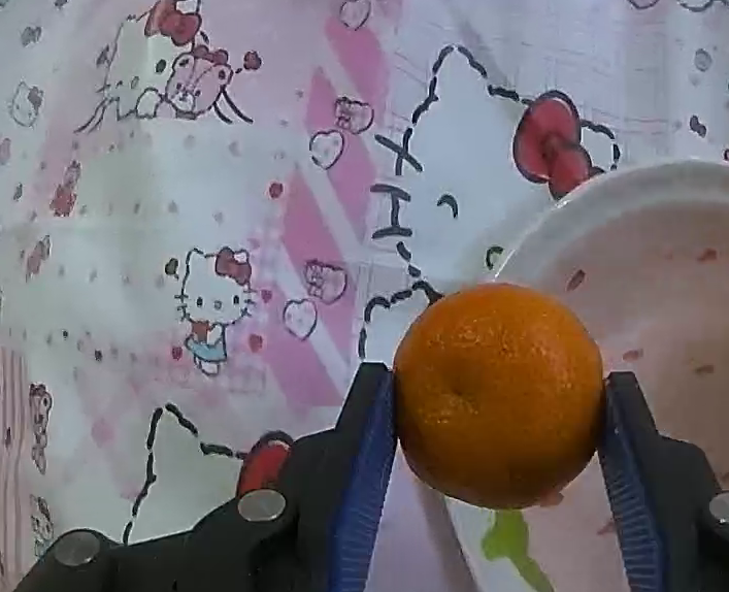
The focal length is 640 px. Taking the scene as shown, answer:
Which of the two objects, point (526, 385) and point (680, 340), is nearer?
point (526, 385)

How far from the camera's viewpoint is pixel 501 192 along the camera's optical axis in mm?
221

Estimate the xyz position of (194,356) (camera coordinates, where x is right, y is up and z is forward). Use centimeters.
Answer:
(-5.2, -1.9, 18.8)

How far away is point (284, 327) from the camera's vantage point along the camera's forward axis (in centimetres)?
19.7

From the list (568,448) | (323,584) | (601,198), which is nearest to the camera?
(323,584)

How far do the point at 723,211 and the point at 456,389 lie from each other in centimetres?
16.1

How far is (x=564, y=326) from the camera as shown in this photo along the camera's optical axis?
116 millimetres

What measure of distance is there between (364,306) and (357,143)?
5.4 cm

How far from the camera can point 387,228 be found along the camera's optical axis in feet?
0.684

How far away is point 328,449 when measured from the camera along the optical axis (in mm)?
97

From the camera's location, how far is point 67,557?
0.246 feet

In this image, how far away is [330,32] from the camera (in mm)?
216

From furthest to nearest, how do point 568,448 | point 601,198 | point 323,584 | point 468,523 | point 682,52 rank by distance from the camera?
point 682,52, point 601,198, point 468,523, point 568,448, point 323,584

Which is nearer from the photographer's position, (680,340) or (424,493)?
(424,493)

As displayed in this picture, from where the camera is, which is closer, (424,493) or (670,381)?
(424,493)

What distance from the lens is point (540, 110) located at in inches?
8.99

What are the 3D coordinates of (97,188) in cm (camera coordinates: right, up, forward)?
(-9.7, 3.5, 21.1)

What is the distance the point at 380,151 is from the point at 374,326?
2.30 inches

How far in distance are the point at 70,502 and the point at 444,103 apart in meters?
0.191

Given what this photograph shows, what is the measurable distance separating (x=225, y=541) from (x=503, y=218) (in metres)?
0.168

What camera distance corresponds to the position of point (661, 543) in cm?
7.2

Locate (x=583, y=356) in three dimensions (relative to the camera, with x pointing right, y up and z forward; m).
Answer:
(0.040, -0.012, 0.114)

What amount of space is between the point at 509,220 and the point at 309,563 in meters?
0.166
